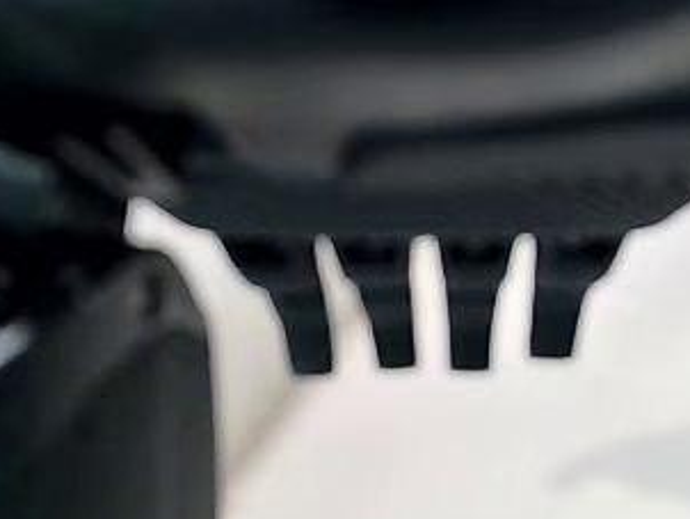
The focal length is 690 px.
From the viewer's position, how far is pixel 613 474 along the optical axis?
0.287m

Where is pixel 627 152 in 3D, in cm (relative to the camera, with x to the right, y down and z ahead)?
(2.6, -1.0, 6.4)

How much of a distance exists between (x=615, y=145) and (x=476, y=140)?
1.3 cm

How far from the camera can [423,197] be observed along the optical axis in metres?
0.075

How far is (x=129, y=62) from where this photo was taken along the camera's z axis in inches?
2.44

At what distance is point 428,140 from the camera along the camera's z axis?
0.065 m

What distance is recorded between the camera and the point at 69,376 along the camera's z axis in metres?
0.080

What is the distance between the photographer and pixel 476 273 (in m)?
0.113

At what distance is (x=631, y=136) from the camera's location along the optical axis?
0.062 metres

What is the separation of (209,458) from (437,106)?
0.210 feet

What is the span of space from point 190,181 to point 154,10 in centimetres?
2.2

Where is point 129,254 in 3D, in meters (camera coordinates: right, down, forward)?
(-0.024, 0.000, 0.085)

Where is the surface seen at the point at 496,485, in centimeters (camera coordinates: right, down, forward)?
(7.5, 11.3, 33.0)

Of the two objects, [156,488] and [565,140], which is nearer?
[565,140]

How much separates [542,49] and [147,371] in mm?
60

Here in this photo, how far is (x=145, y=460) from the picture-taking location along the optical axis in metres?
0.090

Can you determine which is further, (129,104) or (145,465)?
(145,465)

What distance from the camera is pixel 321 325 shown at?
0.122 meters

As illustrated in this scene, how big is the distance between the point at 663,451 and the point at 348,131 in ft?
0.888
